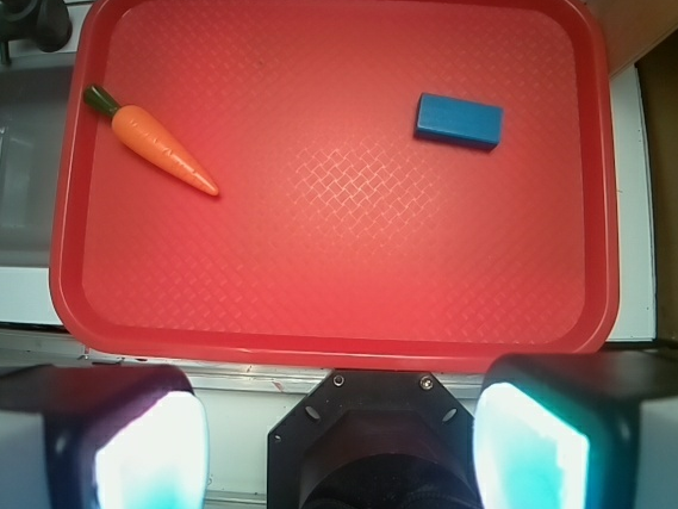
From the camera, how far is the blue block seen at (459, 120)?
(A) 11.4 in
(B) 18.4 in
A
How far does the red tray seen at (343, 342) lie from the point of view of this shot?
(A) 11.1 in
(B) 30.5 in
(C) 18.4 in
A
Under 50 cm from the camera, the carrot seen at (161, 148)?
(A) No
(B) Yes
B
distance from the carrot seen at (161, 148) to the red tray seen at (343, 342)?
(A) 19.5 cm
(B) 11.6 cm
A
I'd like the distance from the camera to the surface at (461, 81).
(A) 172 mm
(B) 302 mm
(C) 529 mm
B
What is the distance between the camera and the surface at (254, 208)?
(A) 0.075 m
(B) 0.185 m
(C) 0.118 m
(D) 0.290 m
D
